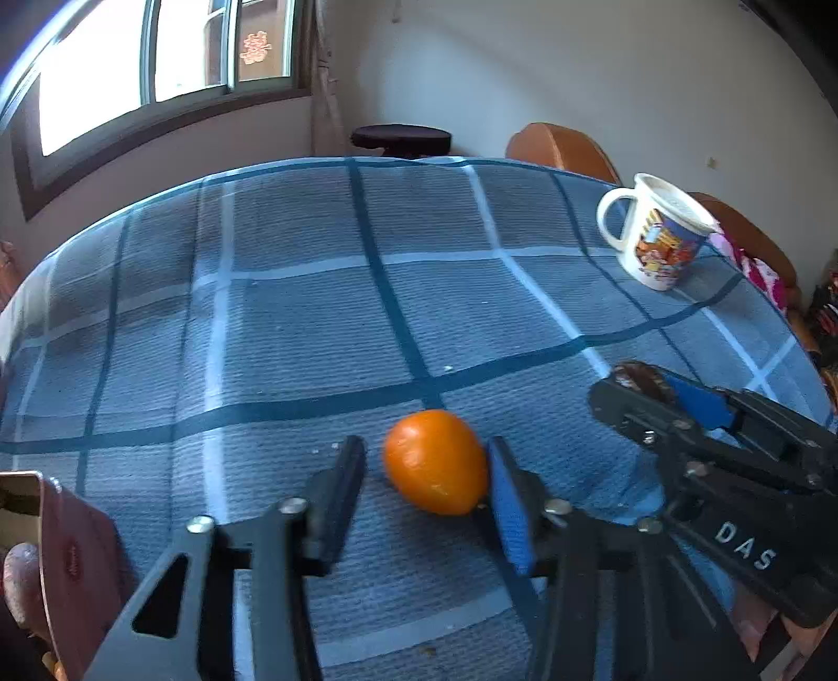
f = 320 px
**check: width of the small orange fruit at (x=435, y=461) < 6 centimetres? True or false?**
True

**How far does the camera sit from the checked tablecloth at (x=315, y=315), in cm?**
Estimated at 17.7 centimetres.

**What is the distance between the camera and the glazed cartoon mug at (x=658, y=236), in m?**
Depth: 0.223 metres.

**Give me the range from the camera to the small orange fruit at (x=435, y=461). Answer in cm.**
The camera is 10.2 centimetres from the small orange fruit at (x=435, y=461).

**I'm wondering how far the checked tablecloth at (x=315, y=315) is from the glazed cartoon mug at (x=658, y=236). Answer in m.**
Approximately 0.298 metres.

